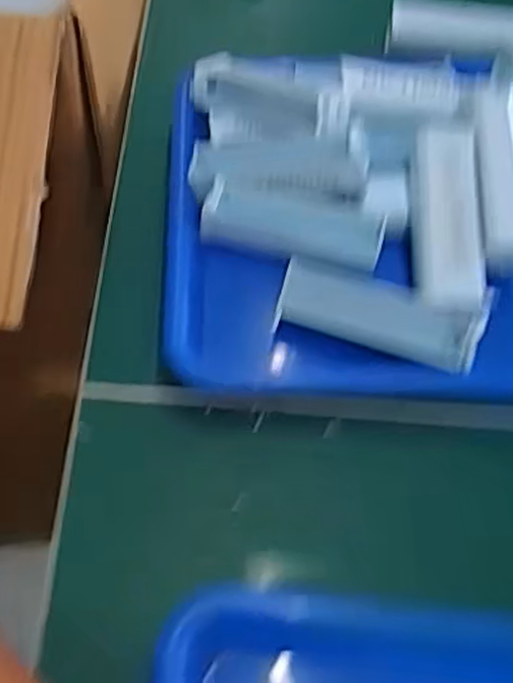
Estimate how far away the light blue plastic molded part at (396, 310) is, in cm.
40.3
